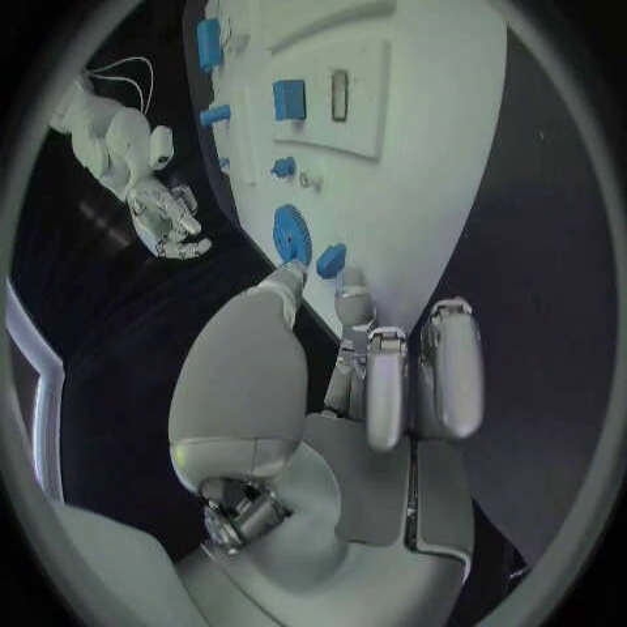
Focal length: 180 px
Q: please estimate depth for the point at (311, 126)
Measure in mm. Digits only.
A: 105
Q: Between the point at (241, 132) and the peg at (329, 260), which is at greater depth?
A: point at (241, 132)
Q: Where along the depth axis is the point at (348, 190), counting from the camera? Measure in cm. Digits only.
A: 12.5
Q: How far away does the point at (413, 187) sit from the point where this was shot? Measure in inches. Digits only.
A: 3.3
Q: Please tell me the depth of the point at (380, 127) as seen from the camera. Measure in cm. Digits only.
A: 7.5
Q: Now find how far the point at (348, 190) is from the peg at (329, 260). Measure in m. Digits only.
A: 0.053
